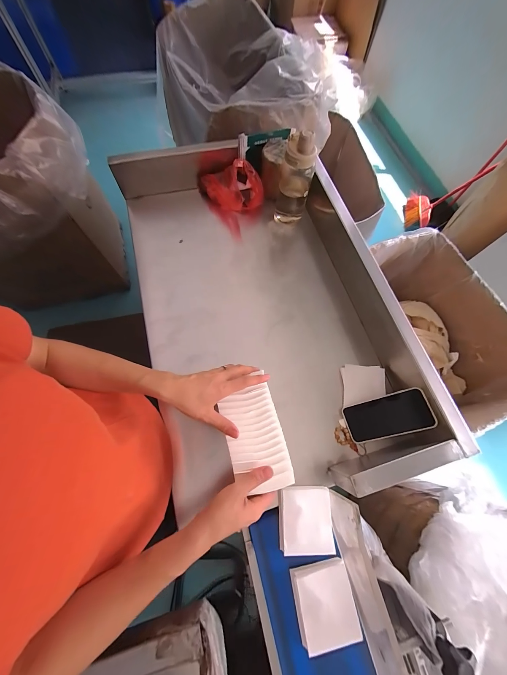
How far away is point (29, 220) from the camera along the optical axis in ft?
3.003

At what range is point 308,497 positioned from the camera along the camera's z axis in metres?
0.448

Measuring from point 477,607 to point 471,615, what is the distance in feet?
0.073

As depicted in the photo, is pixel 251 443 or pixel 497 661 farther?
pixel 497 661

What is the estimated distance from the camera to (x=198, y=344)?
56.8cm

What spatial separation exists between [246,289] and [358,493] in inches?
19.10

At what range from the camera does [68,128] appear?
0.999 metres

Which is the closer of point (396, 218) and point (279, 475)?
point (279, 475)

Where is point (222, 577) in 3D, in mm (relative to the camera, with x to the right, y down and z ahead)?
(-135, 1029, 1052)

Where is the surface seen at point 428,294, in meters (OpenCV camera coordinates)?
(0.665, -0.162, 0.932)

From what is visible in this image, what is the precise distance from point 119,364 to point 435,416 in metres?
0.556

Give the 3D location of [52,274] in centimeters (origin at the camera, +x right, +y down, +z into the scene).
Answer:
(-95.1, -29.8, 116.0)

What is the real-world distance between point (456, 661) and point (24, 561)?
512 millimetres

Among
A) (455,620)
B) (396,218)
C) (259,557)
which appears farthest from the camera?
(396,218)

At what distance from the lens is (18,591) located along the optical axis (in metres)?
0.181

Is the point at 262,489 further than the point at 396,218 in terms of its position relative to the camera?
No

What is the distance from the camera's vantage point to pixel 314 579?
1.315 feet

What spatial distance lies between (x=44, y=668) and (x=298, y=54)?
1394 millimetres

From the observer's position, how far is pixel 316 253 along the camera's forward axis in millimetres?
683

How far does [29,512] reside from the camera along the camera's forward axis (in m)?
0.199

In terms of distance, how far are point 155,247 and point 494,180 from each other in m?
1.725

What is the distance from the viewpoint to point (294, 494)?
1.468 ft

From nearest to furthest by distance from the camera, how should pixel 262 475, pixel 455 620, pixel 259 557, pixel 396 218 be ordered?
pixel 262 475, pixel 259 557, pixel 455 620, pixel 396 218
